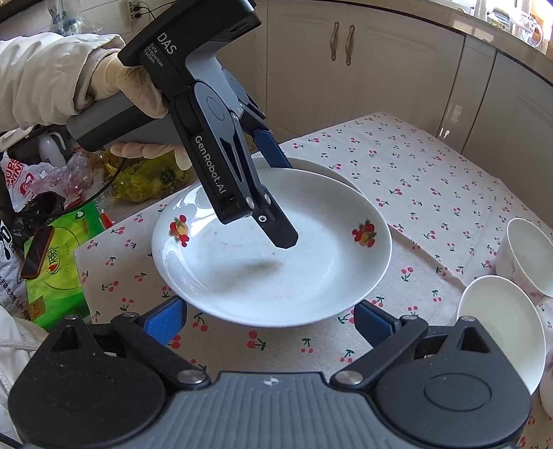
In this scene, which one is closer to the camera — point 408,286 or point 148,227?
point 408,286

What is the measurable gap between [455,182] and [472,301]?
245 millimetres

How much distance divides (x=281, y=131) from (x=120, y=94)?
3.490 ft

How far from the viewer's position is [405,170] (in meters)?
0.349

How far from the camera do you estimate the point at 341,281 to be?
0.147 metres

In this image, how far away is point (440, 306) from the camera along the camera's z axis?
0.206 meters

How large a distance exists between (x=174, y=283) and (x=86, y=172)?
117.4 centimetres

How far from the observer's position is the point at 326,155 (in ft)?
1.203

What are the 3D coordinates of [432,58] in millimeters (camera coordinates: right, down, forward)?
(407, -439, 507)

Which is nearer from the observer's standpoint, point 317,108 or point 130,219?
point 130,219

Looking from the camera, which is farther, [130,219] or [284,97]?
[284,97]

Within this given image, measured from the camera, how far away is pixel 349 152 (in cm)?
37.4

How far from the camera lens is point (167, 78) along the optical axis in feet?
0.425

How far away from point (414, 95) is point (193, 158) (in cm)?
72.6

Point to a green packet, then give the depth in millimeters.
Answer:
(57,272), 455 millimeters

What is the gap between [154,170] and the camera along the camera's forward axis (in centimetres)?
105.0

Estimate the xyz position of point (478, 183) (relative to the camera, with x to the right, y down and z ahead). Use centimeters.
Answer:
(33.3, -7.3, 34.6)

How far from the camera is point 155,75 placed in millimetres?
128
